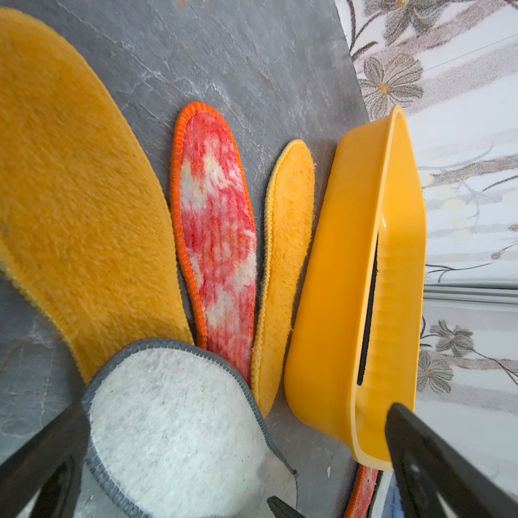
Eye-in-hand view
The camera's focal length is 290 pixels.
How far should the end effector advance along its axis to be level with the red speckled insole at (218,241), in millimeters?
approximately 112 millimetres

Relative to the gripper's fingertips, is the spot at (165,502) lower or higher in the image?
lower

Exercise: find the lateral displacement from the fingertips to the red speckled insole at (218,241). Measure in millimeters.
left: 14 millimetres

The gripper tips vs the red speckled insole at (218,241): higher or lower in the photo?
lower

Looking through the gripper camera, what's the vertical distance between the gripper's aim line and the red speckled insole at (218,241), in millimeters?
up: 9 millimetres

